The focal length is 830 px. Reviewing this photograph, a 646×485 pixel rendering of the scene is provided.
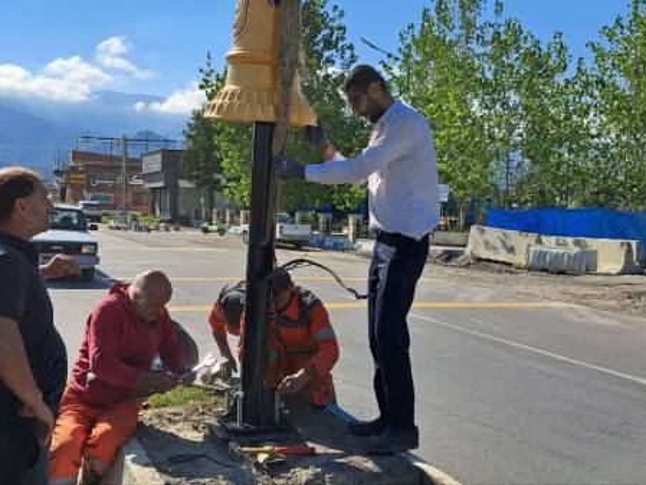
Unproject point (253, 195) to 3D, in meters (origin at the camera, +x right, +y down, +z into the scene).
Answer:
(-0.33, -0.23, 3.97)

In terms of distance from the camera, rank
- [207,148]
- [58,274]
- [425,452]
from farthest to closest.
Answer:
[207,148] → [425,452] → [58,274]

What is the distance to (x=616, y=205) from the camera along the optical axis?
30975 millimetres

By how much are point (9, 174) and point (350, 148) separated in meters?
34.4

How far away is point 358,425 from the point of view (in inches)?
175

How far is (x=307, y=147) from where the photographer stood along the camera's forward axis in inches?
1282

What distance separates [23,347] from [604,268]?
21.6 metres

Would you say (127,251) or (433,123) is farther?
(433,123)

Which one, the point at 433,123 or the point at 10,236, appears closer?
the point at 10,236

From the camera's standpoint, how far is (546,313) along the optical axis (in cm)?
1372

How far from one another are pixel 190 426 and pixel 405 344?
55.8 inches

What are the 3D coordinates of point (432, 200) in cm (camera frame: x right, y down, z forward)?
(53, -20, 402)

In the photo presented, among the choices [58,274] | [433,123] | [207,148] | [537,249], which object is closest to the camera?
[58,274]

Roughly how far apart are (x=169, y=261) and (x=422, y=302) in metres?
9.24

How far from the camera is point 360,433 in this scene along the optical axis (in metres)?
4.38

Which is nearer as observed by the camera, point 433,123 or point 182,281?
point 182,281

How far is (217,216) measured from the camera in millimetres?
54298

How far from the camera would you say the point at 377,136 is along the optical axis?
3977 mm

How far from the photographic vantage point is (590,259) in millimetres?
22644

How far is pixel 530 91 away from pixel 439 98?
12.4 ft

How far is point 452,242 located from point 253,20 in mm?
33034

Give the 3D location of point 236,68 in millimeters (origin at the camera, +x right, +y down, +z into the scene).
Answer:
(-415, -835, 3943)

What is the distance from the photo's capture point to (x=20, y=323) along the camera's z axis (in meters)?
2.82
